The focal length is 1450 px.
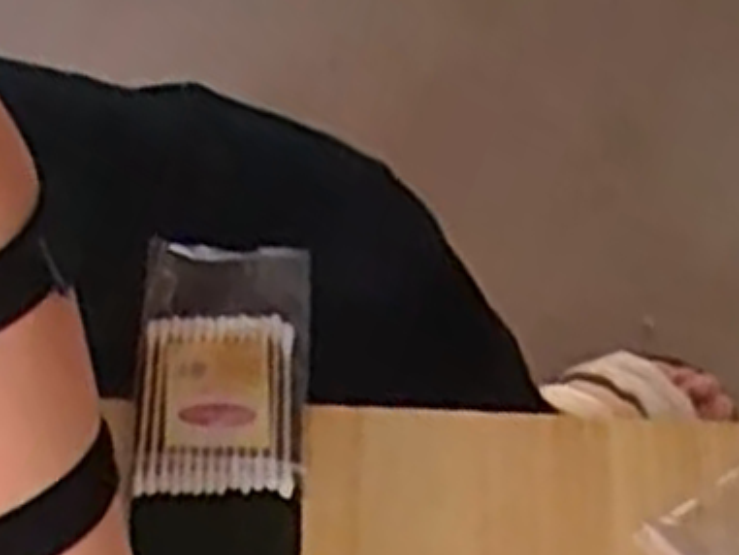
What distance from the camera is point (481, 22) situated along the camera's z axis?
144.6 centimetres

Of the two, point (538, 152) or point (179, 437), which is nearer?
point (179, 437)

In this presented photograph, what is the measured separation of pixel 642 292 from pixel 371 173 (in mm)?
650

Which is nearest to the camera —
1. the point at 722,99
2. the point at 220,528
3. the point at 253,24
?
the point at 220,528

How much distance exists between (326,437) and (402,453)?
0.029 meters

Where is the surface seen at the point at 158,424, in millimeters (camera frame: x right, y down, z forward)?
(-79, 55, 538)

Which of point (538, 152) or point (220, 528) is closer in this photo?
point (220, 528)

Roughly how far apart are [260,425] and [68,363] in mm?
159

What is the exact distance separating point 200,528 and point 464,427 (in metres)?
0.109

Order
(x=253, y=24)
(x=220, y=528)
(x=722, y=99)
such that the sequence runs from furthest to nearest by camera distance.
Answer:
(x=253, y=24), (x=722, y=99), (x=220, y=528)

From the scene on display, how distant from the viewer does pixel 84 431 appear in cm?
40.2

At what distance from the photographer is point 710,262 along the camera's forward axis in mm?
1252

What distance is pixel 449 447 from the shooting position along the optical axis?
55.0 centimetres

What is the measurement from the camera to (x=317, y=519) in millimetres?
532

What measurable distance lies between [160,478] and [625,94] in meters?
0.911

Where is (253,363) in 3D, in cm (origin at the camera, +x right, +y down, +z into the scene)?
(-4.5, 3.3, 55.9)

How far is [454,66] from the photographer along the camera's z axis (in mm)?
1439

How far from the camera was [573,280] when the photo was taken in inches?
50.10

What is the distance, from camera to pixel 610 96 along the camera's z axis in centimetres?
135.7

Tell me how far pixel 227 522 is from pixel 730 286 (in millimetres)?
793

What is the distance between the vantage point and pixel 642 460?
0.552 meters

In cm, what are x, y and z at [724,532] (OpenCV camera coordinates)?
(13.1, 9.5, 54.7)
